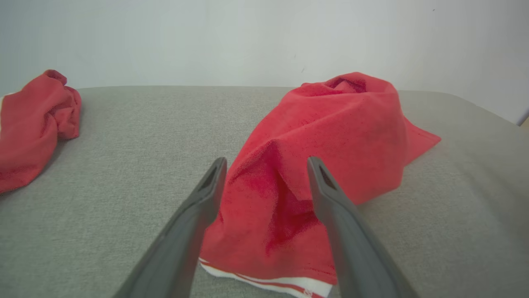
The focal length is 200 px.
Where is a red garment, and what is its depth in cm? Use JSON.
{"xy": [337, 120], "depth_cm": 14.2}
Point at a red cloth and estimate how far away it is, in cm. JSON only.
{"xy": [46, 124], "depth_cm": 21.4}
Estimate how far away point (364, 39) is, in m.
0.600
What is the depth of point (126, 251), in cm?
15.2
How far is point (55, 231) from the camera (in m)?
0.156
